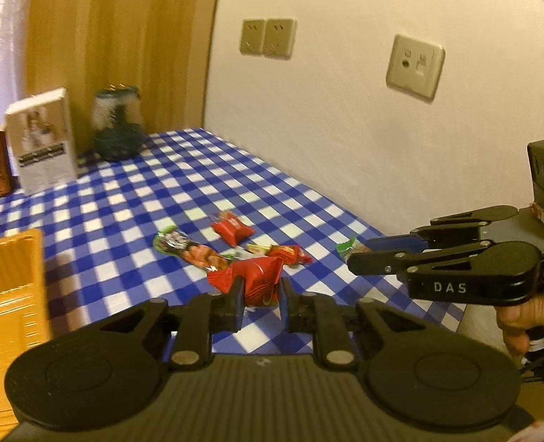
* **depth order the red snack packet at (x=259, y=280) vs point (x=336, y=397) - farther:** red snack packet at (x=259, y=280)
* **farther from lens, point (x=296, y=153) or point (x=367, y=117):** point (x=296, y=153)
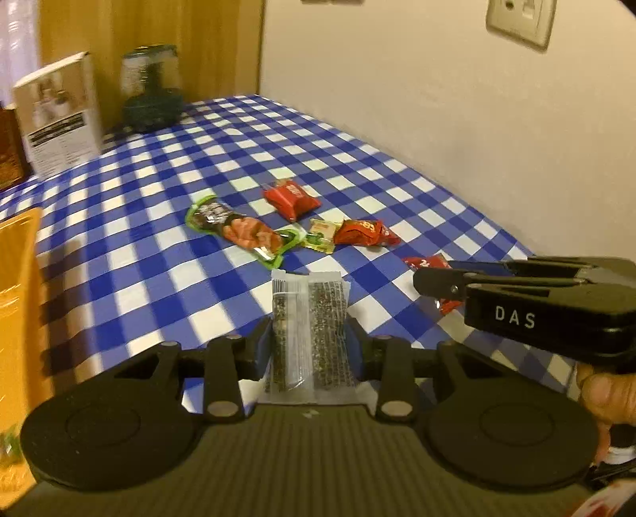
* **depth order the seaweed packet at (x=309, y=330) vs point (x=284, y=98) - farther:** point (x=284, y=98)
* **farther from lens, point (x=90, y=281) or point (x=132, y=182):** point (x=132, y=182)
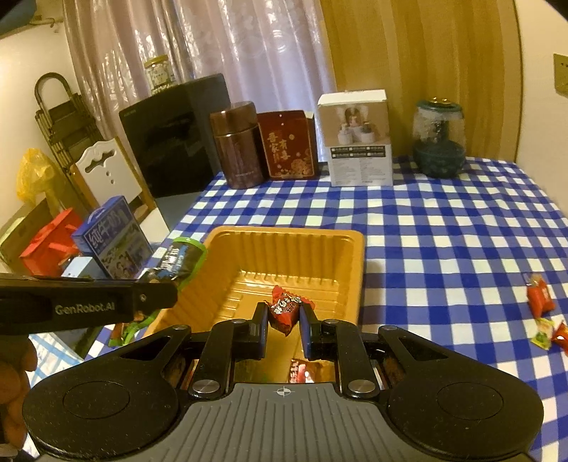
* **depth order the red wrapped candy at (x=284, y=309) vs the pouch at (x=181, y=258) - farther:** pouch
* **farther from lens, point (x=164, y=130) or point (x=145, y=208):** point (x=145, y=208)
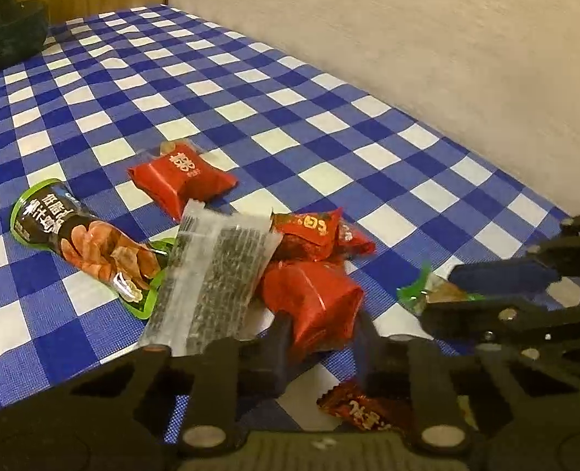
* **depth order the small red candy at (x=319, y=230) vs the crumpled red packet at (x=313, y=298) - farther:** small red candy
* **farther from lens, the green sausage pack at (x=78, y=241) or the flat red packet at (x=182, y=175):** flat red packet
